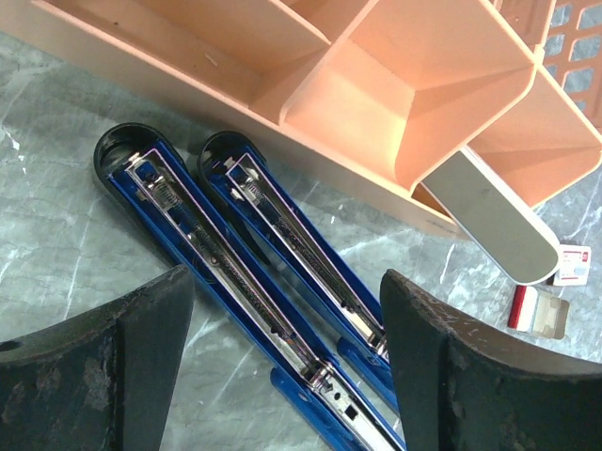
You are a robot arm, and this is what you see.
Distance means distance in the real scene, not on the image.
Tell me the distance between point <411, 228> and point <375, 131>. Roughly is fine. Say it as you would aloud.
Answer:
Three inches.
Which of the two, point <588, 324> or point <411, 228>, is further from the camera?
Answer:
Point <588, 324>.
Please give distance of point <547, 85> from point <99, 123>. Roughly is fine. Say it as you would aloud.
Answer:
Seven inches.
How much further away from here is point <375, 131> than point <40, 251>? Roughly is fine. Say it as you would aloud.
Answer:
Two inches.
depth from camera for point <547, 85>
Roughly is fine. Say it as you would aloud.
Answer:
Seven inches.
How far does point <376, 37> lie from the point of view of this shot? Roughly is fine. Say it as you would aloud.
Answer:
Seven inches.
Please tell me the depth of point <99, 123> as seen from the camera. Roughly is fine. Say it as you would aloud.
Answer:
Six inches.
